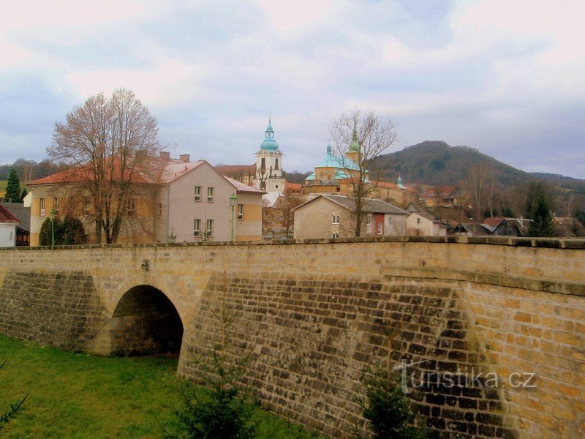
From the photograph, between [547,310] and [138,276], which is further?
[138,276]

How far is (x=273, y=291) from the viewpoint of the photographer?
11977 millimetres

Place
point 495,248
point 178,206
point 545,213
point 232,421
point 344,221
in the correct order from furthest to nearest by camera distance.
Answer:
point 344,221
point 178,206
point 545,213
point 495,248
point 232,421

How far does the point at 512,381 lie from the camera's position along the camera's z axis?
7324mm

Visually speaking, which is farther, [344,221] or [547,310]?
[344,221]

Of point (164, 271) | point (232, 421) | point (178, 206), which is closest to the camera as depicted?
point (232, 421)

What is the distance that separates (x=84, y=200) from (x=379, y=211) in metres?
27.9

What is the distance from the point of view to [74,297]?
61.4 ft

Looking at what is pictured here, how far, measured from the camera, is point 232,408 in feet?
21.3

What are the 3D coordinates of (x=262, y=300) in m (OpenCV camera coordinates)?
(-0.72, 1.95, 12.12)

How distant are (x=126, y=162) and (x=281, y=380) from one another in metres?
25.2

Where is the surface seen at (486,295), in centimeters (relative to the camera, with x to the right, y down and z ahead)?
(306, 121, 791)

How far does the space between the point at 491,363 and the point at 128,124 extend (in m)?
29.4

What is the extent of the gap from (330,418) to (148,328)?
10.8m

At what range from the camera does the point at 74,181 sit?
31.5 m

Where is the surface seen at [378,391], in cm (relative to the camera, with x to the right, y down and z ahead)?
(110, 221, 645)

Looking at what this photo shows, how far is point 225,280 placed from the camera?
1309 centimetres

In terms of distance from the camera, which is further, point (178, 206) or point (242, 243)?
point (178, 206)

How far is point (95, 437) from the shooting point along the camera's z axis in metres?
10.8

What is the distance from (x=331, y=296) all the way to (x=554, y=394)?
4.65m

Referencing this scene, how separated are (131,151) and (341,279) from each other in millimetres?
25230

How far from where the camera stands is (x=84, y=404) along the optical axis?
12703mm

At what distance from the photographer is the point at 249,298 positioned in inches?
492
